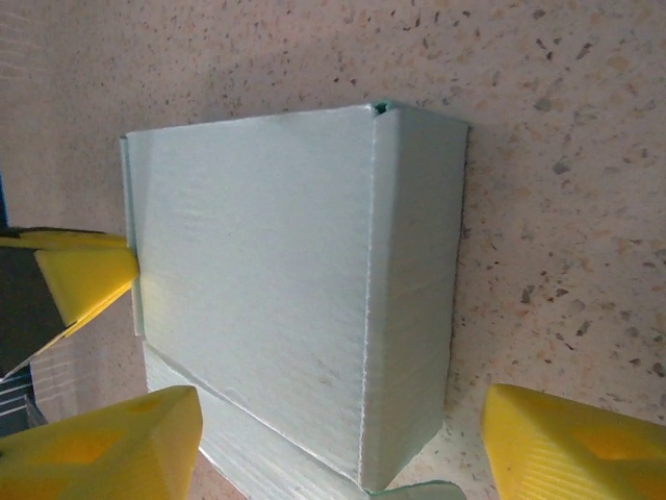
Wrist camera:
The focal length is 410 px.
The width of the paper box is 101 millimetres.
